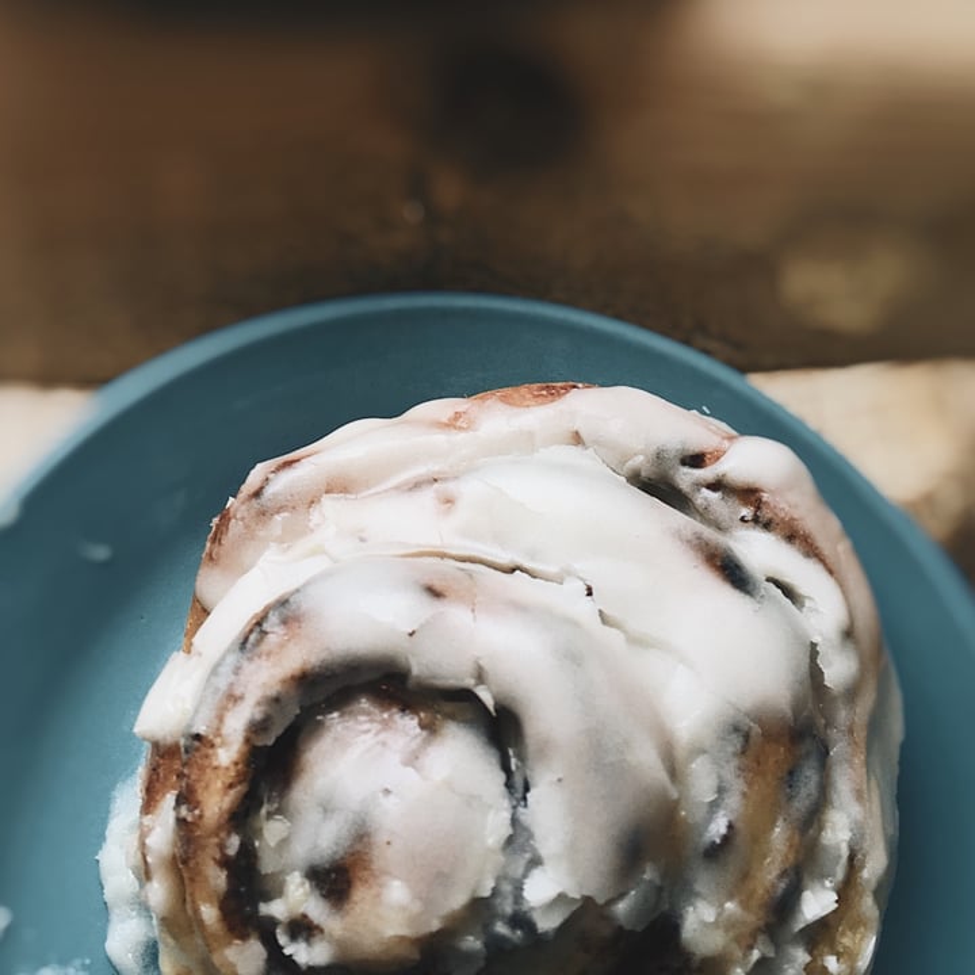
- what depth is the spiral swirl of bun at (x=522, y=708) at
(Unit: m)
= 0.252
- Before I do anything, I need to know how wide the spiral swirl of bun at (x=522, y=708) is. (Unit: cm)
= 10.5
